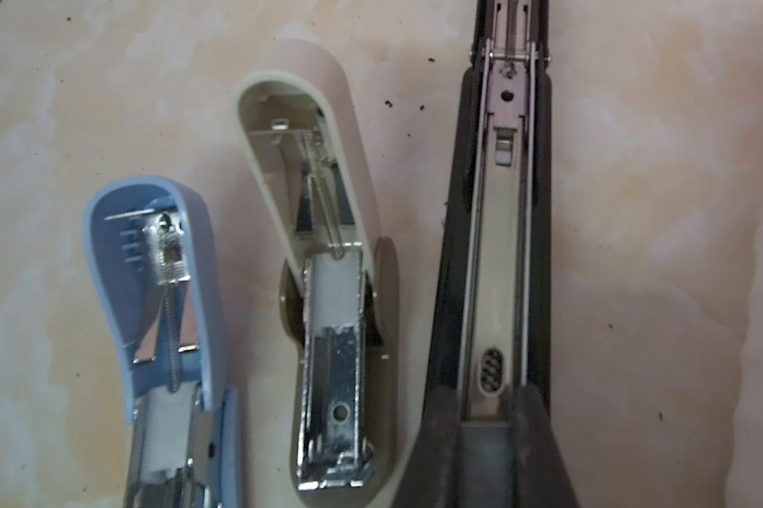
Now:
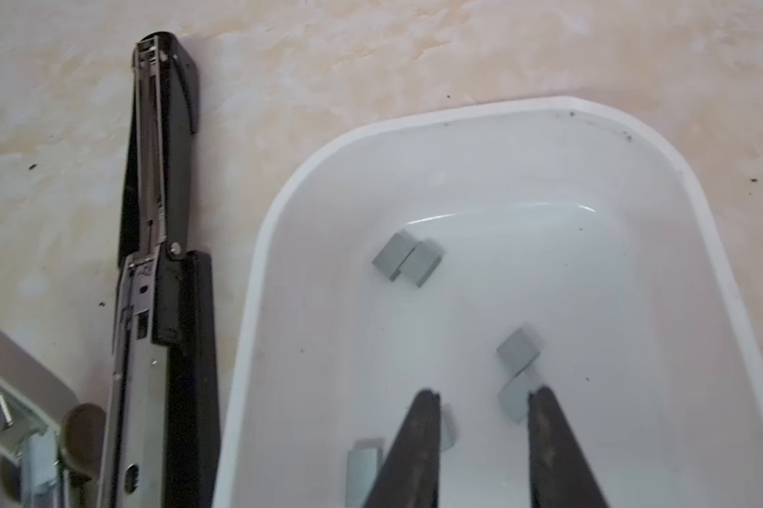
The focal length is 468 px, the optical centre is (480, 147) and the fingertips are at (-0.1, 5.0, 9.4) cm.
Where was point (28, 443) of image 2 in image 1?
[316, 264]
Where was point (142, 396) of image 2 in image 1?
[507, 246]
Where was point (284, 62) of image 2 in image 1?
out of view
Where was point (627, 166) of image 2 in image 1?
out of view
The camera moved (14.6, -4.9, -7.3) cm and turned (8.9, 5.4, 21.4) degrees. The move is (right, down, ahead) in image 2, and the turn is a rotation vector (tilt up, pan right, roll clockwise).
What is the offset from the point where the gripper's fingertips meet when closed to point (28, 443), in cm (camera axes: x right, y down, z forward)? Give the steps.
Same point in image 1: (316, 264)
Lens distortion: small
Corrected for the turn = (316, 264) rotated by (-8.9, -5.4, -21.4) degrees = (328, 416)
Shift in x = 328 - 28 = 300 px
Pixels from centre = 328 - 480 = -152 px
Depth = (focal length · move right - pixels from centre · move ahead) / shift = (468 · 14.6 - (-152) · (-7.3)) / 300 = (6832.8 - 1109.6) / 300 = 5723.2 / 300 = 19.1 cm
Right of the camera ≈ -18.5 cm
Down from the camera ≈ 11.3 cm
Offset = (right, down, depth) - fingertips = (-18.5, 11.3, 19.1) - (-0.1, 5.0, 9.4) = (-18.4, 6.3, 9.7) cm
Between the fingers? no
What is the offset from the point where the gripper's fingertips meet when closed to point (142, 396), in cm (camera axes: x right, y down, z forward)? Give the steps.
Same point in image 1: (507, 246)
Lens distortion: small
Corrected for the turn = (507, 246) rotated by (-8.9, -5.4, -21.4) degrees = (513, 313)
Shift in x = 513 - 142 = 371 px
Pixels from centre = 513 - 480 = 33 px
Depth = (focal length · move right - pixels from centre · move ahead) / shift = (468 · 14.6 - 33 · (-7.3)) / 371 = (6832.8 - (-240.9)) / 371 = 7073.7 / 371 = 19.1 cm
Right of the camera ≈ -13.8 cm
Down from the camera ≈ 9.5 cm
Offset = (right, down, depth) - fingertips = (-13.8, 9.5, 19.1) - (-0.1, 5.0, 9.4) = (-13.7, 4.5, 9.7) cm
Between the fingers? no
